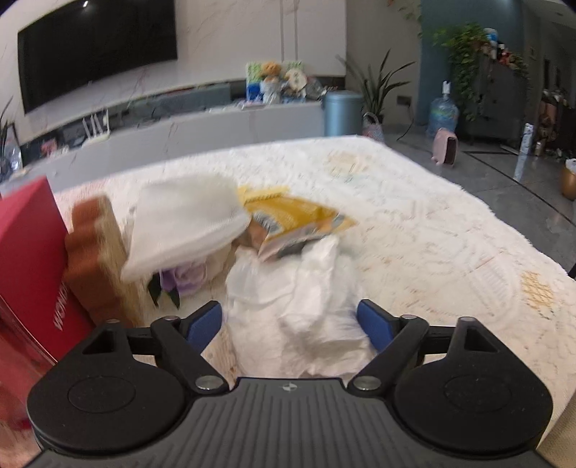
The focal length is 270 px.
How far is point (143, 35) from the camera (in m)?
1.023
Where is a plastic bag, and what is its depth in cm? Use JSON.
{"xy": [189, 218], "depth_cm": 16.9}
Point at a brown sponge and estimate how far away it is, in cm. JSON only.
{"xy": [94, 247], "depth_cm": 13.6}
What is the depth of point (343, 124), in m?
1.422
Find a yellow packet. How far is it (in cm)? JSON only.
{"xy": [284, 223], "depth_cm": 19.7}
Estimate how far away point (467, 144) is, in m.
2.012
